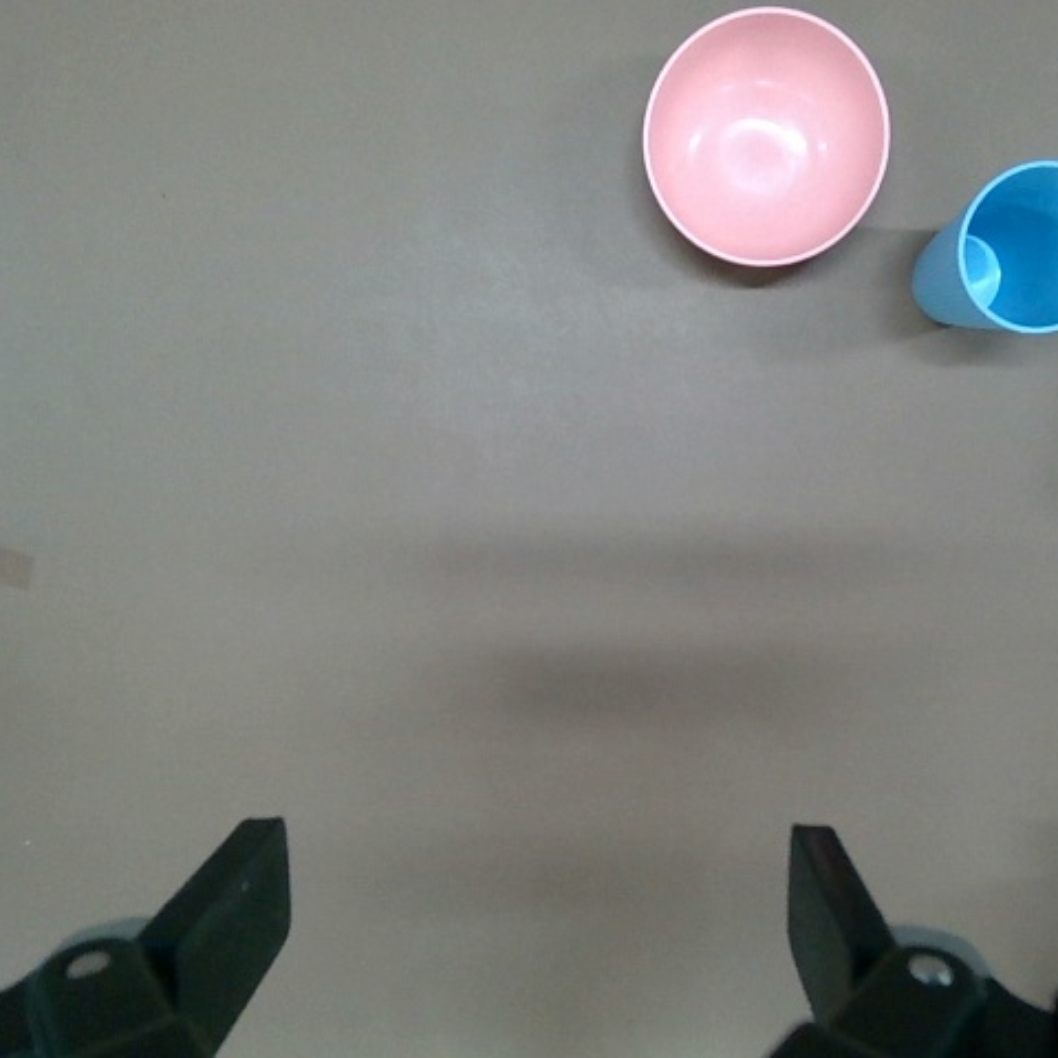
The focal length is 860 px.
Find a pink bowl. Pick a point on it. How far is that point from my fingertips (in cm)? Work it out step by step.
Where the fingertips would meet: at (546, 843), depth: about 16.4 cm
Pink bowl: at (765, 137), depth: about 50.3 cm
Forward = object depth - fingertip depth = 50.3 - 16.4 = 33.9 cm
Right of the fingertips: about 10.7 cm
Down from the fingertips: about -29.4 cm
Distance = sqrt(forward^2 + right^2 + down^2) = sqrt(33.9^2 + 10.7^2 + (-29.4)^2) = 46.1 cm
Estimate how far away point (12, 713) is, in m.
0.570
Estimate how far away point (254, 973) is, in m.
0.136
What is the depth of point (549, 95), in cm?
51.4
